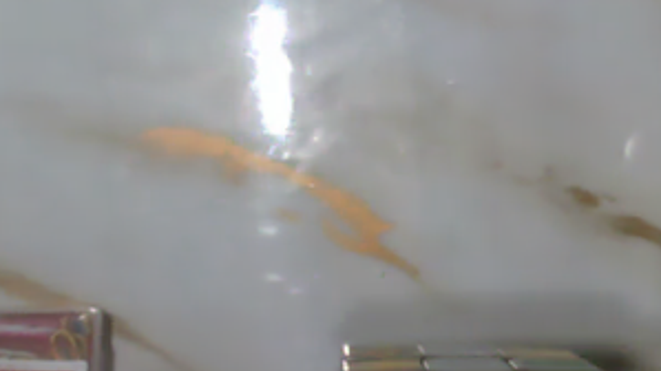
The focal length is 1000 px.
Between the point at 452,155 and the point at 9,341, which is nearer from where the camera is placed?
the point at 9,341

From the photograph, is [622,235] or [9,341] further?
[622,235]

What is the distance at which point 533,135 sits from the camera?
0.350 metres

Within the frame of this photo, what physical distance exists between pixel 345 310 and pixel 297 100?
0.075 metres

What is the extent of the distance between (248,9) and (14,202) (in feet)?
0.347

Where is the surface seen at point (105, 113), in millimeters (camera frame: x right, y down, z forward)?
(-79, -25, 347)

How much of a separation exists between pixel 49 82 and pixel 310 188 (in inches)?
3.87

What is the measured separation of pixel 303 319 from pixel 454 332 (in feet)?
0.172

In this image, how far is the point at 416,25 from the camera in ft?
1.147

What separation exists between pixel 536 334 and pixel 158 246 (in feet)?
0.443

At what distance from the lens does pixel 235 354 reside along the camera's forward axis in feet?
1.138

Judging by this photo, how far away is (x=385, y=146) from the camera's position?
349mm

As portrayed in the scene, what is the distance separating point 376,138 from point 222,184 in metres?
0.056

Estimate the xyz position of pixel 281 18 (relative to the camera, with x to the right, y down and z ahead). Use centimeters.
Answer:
(-1.7, -5.8, 34.9)

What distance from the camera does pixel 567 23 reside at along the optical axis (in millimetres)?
351

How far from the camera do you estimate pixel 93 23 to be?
0.348m

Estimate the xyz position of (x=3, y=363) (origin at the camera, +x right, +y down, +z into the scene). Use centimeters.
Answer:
(-10.6, 5.8, 32.1)

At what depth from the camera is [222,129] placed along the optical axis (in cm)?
34.8

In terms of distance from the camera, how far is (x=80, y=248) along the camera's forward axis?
34.6 cm

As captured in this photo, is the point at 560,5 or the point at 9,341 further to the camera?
the point at 560,5

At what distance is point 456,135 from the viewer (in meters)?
0.349
